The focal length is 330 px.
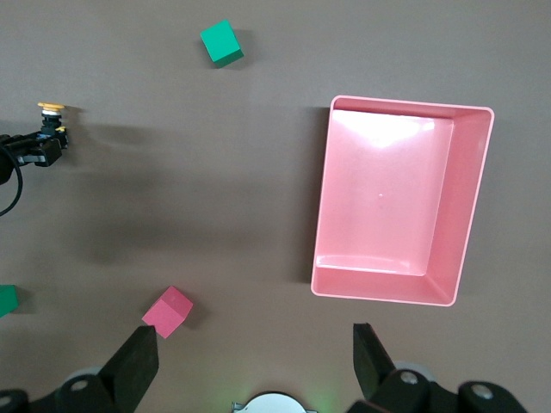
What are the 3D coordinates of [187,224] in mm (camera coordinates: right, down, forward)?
(-175, 32, 645)

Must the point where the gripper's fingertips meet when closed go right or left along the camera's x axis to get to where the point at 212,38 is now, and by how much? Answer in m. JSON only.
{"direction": "left", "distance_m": 0.092}

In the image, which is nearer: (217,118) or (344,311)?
(217,118)

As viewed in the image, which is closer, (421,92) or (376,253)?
(421,92)

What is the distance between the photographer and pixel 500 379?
68.8 centimetres

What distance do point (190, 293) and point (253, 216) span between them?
21.0cm

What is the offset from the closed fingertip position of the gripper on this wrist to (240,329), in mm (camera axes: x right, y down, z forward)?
(-66, 194, 526)

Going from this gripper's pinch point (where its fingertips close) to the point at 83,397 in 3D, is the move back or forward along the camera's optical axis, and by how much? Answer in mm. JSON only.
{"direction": "back", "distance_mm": 67}

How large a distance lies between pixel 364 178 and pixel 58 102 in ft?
1.899

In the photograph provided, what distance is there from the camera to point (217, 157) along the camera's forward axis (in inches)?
24.21

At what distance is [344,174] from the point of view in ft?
2.004

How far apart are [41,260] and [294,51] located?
2.117ft

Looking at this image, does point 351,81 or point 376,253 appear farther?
point 376,253

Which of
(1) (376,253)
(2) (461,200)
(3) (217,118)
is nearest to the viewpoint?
(2) (461,200)

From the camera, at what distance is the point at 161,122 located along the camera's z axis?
0.605 m

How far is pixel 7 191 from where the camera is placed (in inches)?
25.43

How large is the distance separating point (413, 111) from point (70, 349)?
840mm

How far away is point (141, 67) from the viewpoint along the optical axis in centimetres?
58.6

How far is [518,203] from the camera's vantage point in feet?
1.994

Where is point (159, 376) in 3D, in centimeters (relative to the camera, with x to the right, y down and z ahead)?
(-25.8, 36.9, 72.3)

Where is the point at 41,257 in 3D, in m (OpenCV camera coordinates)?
(-0.482, 0.102, 0.675)

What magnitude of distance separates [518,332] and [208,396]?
2.168ft

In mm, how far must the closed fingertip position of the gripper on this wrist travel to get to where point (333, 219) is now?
483

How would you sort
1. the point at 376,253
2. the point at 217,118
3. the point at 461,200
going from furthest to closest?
the point at 376,253, the point at 217,118, the point at 461,200

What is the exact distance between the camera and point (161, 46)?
0.577 m

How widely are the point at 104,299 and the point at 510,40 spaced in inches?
35.26

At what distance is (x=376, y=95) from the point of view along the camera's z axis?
57.9 cm
